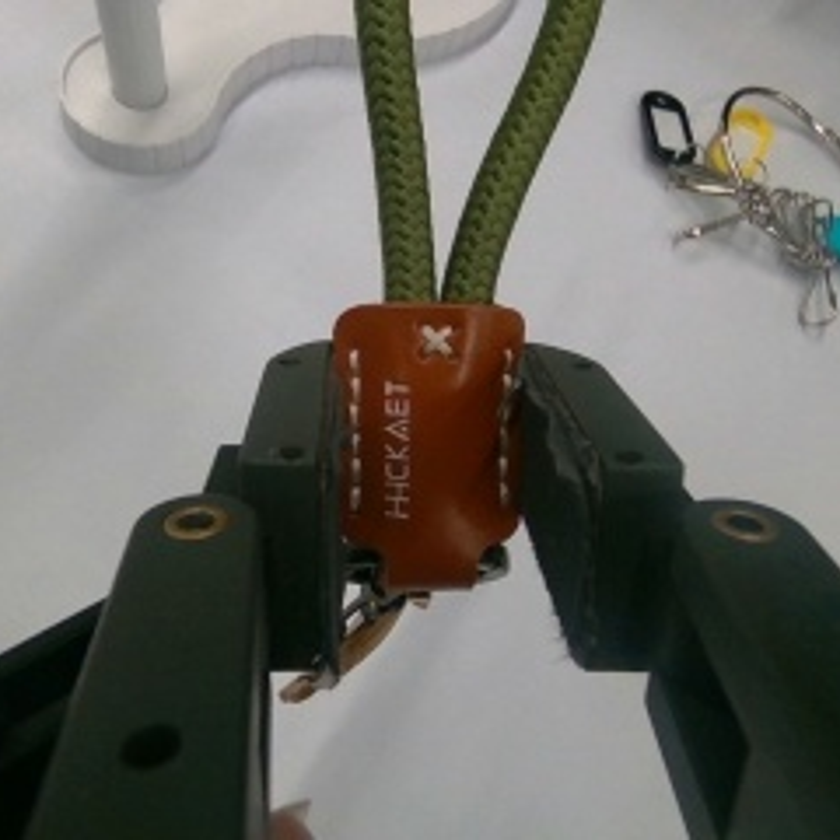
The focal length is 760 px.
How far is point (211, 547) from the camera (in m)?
0.072
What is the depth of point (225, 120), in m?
0.298
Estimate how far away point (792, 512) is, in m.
0.285
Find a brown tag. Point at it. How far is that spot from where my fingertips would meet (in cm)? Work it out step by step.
Where the fingertips would meet: at (415, 387), depth ~ 10.8 cm
Brown tag: at (425, 355), depth ~ 10.4 cm
Ahead = object depth - fingertip depth = 10.4 - 10.8 = -0.4 cm
Right of the fingertips ~ 0.1 cm
Down from the fingertips ~ -0.4 cm
Distance = sqrt(ahead**2 + right**2 + down**2) = sqrt((-0.4)**2 + 0.1**2 + (-0.4)**2) = 0.6 cm
